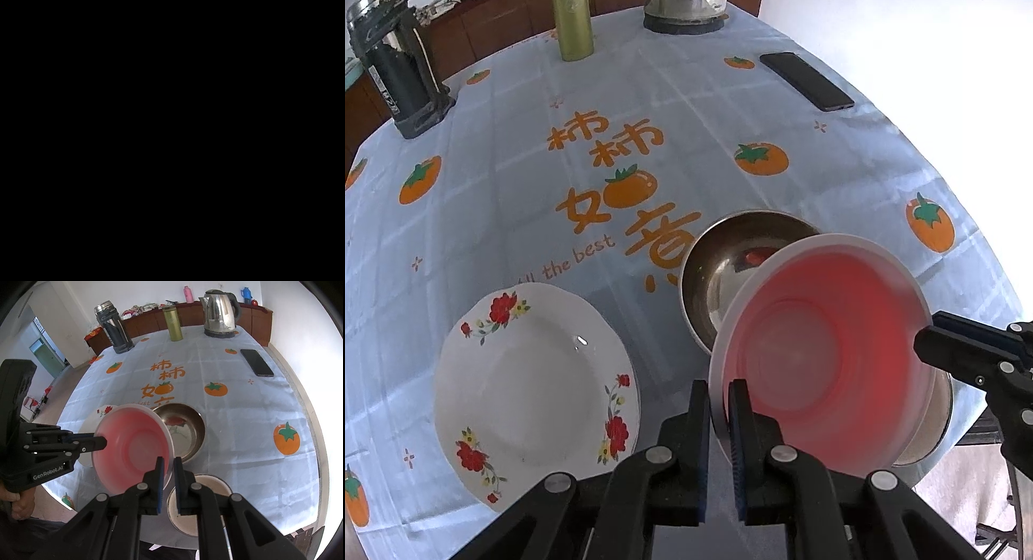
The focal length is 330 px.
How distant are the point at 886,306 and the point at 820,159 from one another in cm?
27.1

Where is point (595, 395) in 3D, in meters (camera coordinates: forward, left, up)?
(0.224, 0.070, -0.084)

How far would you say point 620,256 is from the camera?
0.964 feet

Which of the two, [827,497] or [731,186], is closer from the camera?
[827,497]

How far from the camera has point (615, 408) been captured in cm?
20.7

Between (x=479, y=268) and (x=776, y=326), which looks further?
(x=479, y=268)

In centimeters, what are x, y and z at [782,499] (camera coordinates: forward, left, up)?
(6.1, -2.1, -5.1)

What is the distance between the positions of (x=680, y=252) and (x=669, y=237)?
2.0 centimetres

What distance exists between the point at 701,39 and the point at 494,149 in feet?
1.323

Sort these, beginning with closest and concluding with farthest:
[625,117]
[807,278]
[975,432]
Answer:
[807,278], [625,117], [975,432]

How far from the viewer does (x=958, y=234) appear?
321 millimetres

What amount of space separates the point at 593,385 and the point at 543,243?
15.4cm

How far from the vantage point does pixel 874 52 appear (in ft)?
2.177

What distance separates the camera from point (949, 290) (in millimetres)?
288

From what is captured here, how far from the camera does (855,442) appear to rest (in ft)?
0.443

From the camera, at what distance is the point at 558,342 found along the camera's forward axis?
9.46 inches

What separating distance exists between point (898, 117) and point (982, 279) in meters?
0.590

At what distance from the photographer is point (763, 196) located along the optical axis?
0.325 m

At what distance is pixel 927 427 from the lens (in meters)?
0.197

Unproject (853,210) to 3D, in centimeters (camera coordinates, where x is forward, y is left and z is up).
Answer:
(32.3, -17.8, 7.8)

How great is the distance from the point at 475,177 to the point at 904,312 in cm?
46.0

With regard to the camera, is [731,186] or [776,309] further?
[731,186]

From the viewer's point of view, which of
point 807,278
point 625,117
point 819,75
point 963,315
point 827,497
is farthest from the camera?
point 819,75
